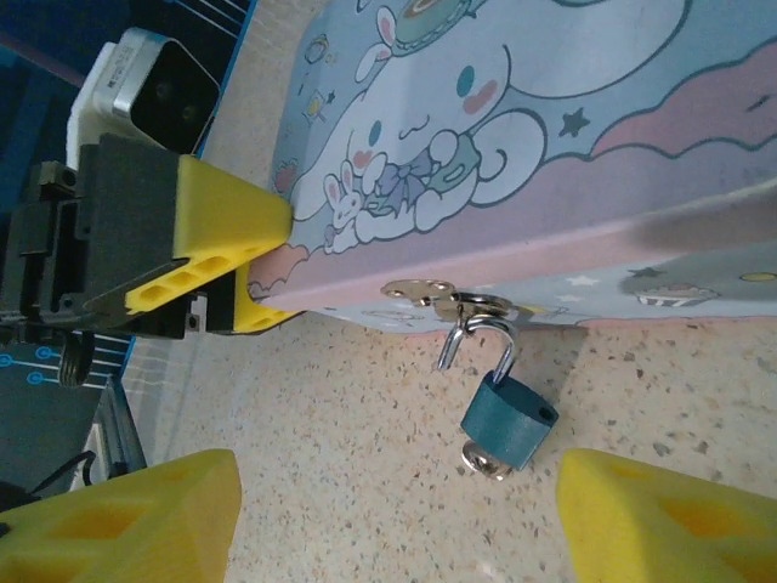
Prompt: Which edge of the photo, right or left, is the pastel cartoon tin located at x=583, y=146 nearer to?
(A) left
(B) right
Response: (B)

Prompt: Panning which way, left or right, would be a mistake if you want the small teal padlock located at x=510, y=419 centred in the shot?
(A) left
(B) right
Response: (A)

